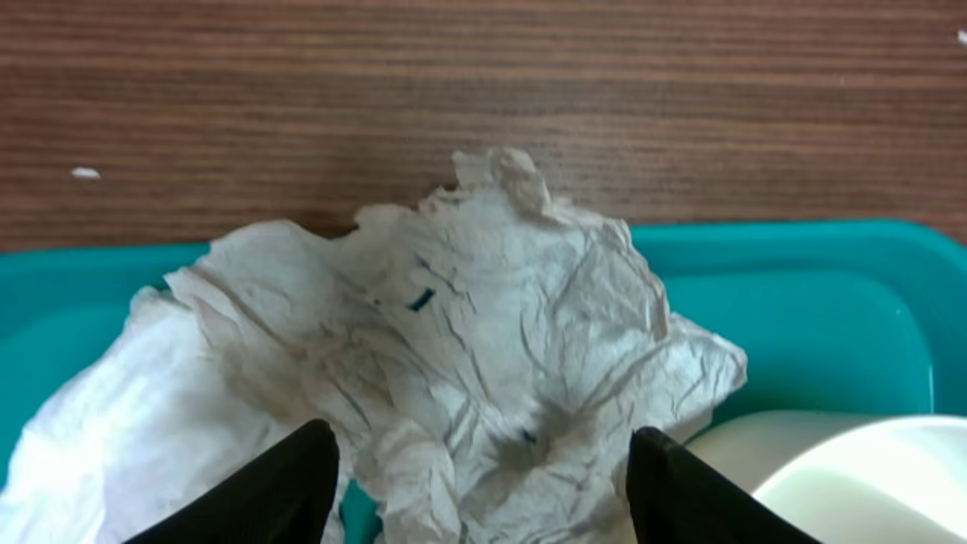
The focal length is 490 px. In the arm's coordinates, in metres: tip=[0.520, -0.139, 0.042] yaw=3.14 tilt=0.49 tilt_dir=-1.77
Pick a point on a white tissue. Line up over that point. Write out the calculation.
White tissue: at (464, 331)
Where the gripper would land: (468, 408)
Error right in the image ≈ -0.001 m
Error up in the image ≈ 0.020 m
Image right, in the arm's axes = (cos(yaw), sin(yaw)) = (cos(3.14), sin(3.14)) = (-1.000, 0.002)
Image up, in the arm's axes = (-sin(yaw), cos(yaw)) = (-0.002, -1.000)
Move = error right × image right + error up × image up = -0.001 × (-1.000, 0.002) + 0.020 × (-0.002, -1.000) = (0.001, -0.020) m
Goal = tip + move = (0.520, -0.139) + (0.001, -0.020) = (0.521, -0.159) m
Distance to move = √(0.001² + (-0.020)²) = 0.02002 m
Lined up already (within 0.02 m)? 0.02002 ≥ 0.02, so no
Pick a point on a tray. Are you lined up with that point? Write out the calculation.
Tray: at (834, 295)
Where the gripper would land: (468, 408)
Error right in the image ≈ 0.112 m
Error up in the image ≈ 0.029 m
Image right, in the arm's axes = (cos(yaw), sin(yaw)) = (cos(3.14), sin(3.14)) = (-1.000, 0.002)
Image up, in the arm's axes = (-sin(yaw), cos(yaw)) = (-0.002, -1.000)
Move = error right × image right + error up × image up = 0.112 × (-1.000, 0.002) + 0.029 × (-0.002, -1.000) = (-0.112, -0.029) m
Goal = tip + move = (0.520, -0.139) + (-0.112, -0.029) = (0.408, -0.168) m
Distance to move = √((-0.112)² + (-0.029)²) = 0.116 m
Lined up (within 0.02 m)? 0.116 ≥ 0.02, so no
